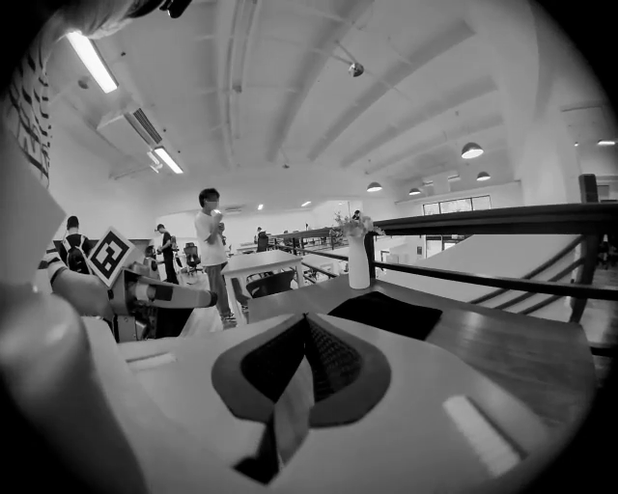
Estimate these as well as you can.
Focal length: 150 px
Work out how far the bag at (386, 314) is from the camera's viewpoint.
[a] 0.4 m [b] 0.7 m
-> [a]
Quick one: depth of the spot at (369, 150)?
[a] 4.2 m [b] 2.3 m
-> [a]
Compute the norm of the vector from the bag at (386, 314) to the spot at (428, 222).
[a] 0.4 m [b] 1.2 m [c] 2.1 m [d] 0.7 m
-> [a]
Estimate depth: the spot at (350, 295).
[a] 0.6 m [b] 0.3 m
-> [a]
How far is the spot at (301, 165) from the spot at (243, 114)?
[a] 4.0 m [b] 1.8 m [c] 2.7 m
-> [c]
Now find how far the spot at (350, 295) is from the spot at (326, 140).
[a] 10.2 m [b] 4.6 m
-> [b]
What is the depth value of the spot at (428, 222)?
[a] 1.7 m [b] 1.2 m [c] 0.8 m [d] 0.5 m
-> [d]
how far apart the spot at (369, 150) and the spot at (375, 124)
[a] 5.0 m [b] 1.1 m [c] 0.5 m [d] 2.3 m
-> [b]
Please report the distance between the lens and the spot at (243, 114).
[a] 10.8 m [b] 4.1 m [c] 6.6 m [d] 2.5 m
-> [d]
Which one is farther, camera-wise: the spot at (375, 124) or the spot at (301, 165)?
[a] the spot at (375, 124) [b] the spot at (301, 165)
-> [b]
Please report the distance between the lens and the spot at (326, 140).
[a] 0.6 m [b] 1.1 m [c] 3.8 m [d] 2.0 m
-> [c]
